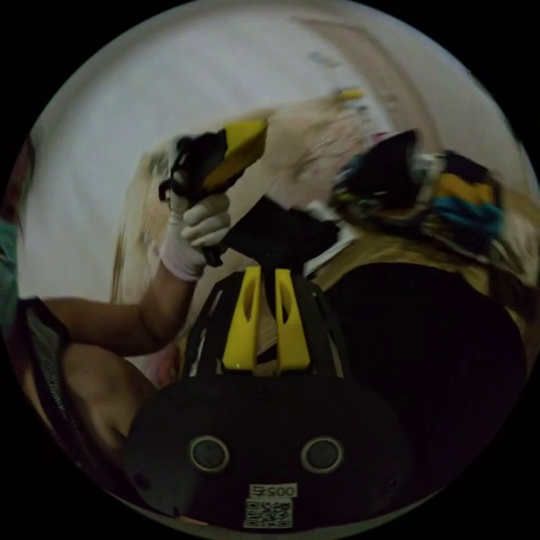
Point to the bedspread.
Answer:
(383,248)

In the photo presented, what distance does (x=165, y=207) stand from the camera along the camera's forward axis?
0.802 metres

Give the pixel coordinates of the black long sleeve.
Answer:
(281, 233)

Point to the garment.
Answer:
(427, 349)
